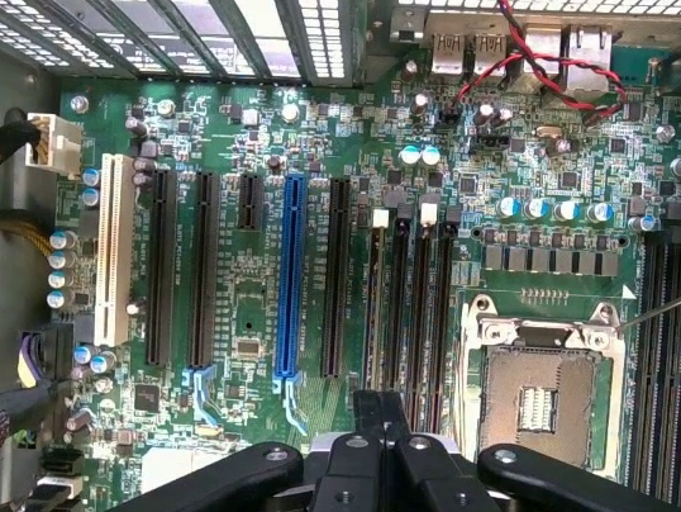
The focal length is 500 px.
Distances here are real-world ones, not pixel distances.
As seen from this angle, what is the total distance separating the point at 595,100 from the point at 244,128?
0.525ft

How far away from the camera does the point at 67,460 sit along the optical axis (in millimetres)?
230

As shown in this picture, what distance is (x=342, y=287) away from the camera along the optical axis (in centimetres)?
22.8

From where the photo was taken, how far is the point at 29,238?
225 millimetres

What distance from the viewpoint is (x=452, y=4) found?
18.9 centimetres

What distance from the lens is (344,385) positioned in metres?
0.23

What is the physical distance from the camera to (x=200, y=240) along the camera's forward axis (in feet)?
0.74

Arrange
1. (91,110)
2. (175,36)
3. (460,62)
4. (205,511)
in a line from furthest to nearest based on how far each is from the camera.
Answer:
(91,110)
(460,62)
(175,36)
(205,511)

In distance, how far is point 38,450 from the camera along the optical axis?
232 millimetres

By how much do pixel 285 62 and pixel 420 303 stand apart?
0.12 metres

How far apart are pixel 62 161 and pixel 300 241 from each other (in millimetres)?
112

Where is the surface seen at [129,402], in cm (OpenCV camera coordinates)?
(-10.1, 7.0, 23.6)

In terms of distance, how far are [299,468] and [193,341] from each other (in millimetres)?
137

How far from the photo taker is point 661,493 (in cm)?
22.5

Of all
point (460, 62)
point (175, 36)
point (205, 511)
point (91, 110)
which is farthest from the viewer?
point (91, 110)

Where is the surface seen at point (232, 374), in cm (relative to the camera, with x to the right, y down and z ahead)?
(-5.1, 5.6, 23.4)

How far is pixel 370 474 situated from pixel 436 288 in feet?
0.46

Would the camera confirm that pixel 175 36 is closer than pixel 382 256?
Yes

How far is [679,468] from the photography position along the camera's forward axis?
224 millimetres

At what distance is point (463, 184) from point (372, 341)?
3.27 inches

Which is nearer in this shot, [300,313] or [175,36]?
[175,36]

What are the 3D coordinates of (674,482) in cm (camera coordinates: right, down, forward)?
(15.2, 10.3, 22.5)

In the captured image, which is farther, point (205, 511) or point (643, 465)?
point (643, 465)
